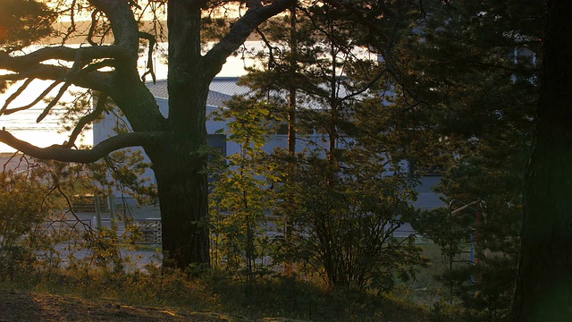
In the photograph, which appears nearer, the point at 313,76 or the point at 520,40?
the point at 520,40

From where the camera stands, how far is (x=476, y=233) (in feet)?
43.6

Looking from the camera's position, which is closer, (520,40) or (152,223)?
(520,40)

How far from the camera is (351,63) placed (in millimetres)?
17422

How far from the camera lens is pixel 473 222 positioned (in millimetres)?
22844

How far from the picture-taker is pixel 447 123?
470 inches

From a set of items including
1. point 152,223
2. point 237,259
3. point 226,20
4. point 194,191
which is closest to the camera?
point 237,259

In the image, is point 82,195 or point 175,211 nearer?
point 175,211

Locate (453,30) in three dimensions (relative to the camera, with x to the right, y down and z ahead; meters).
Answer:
(3.14, -2.43, 12.33)

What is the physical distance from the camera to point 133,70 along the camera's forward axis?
10.9 m

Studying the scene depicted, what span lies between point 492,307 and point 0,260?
25.0 feet

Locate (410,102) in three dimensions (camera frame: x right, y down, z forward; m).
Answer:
(3.12, -1.47, 16.50)

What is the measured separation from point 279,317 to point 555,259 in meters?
3.27

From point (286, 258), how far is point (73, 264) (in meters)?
3.29

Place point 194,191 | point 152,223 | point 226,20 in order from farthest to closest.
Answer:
point 152,223 > point 226,20 > point 194,191

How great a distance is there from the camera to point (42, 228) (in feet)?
38.4

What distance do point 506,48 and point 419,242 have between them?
60.7 feet

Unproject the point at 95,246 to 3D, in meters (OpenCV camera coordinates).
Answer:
(-3.19, 1.43, 11.00)

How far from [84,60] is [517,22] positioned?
6.95 metres

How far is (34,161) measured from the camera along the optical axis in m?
15.2

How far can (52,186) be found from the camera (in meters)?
14.4

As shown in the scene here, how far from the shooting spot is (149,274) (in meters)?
9.38

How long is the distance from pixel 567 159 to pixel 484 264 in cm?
674
